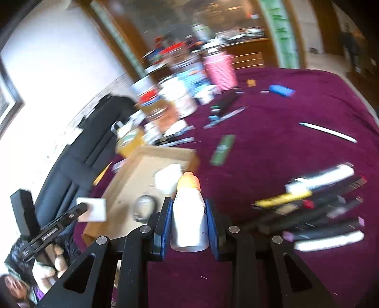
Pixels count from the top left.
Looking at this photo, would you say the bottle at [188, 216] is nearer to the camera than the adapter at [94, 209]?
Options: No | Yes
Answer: Yes
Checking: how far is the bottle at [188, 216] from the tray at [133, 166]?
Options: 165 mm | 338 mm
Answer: 338 mm
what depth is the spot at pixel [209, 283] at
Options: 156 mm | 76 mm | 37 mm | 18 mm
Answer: 156 mm
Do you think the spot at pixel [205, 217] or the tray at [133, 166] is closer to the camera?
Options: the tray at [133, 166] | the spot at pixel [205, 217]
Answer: the spot at pixel [205, 217]
